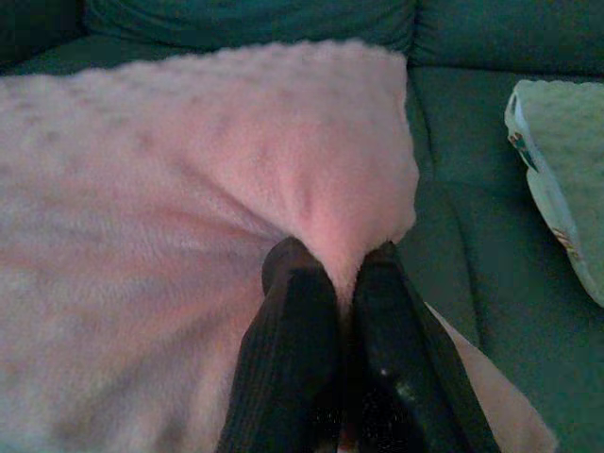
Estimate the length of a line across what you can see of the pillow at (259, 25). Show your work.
Physical size ≈ 49.0 cm
Edges: (87, 25), (412, 25)
Size in the image = 412 − 87 = 325 px
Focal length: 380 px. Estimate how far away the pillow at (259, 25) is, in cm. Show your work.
Distance from the camera = focal length × physical size / size in the image = 380 × 49.0 / 325 = 57.3 cm
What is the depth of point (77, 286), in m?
0.091
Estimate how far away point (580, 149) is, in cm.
32.9
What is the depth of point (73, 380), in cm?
7.7
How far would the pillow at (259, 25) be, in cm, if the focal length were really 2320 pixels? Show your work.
Distance from the camera = focal length × physical size / size in the image = 2320 × 49.0 / 325 = 349.8 cm
